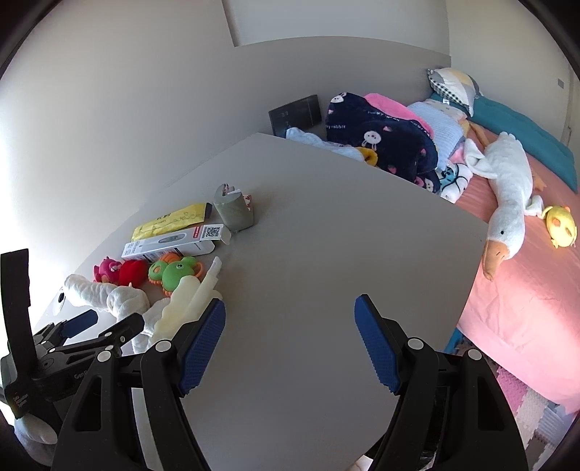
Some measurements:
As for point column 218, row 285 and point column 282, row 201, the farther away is point column 282, row 201.
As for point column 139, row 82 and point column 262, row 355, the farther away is point column 139, row 82.
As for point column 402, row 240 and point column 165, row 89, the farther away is point column 165, row 89.
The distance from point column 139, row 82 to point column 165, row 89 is 0.05 meters.
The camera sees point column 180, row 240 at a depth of 0.24 meters.
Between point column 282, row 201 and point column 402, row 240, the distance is 0.16 meters.
